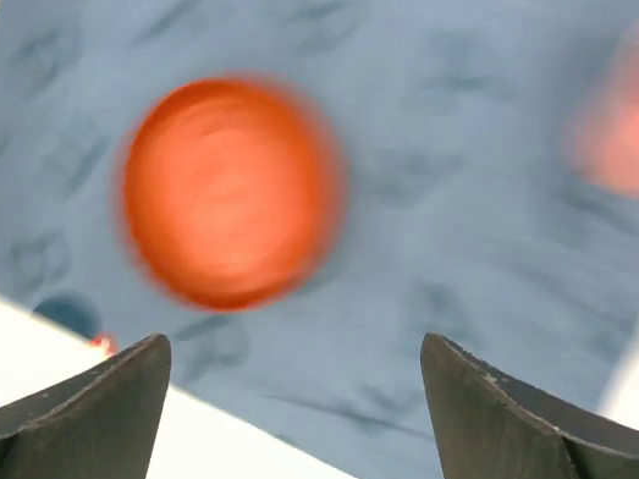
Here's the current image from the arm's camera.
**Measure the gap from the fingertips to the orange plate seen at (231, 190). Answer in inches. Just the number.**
9.7

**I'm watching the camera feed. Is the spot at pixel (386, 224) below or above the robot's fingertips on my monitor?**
above

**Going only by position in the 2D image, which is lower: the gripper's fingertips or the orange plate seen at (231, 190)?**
the gripper's fingertips

